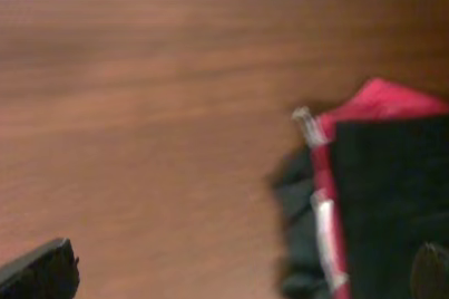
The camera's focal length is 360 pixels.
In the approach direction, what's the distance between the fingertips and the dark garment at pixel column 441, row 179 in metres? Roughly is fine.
0.22
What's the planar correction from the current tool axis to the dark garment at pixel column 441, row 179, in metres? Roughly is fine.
right 0.19, down 0.12
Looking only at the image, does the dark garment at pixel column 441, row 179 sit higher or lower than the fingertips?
higher
